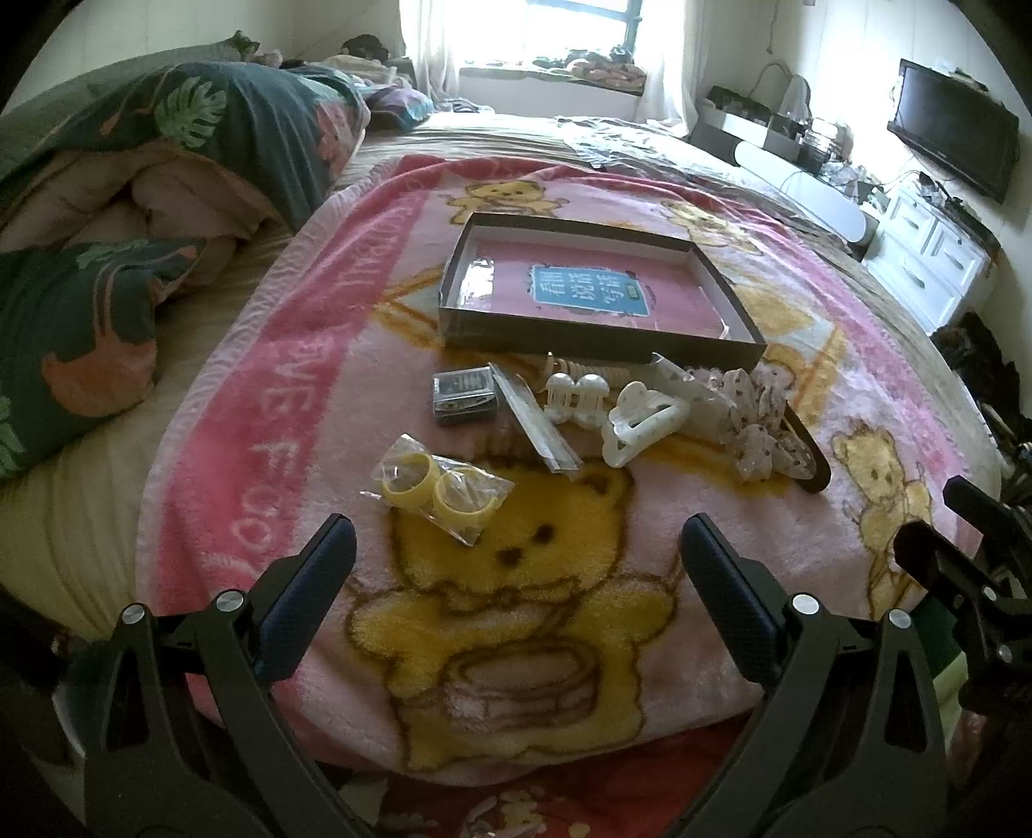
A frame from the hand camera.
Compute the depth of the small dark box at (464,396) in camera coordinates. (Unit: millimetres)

265 mm

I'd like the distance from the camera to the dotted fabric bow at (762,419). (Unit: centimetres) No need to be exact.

27 cm

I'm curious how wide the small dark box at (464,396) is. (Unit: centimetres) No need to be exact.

4 cm

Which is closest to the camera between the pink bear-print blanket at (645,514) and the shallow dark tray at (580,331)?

the pink bear-print blanket

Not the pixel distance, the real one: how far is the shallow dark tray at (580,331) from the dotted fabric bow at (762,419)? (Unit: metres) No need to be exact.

0.16 m

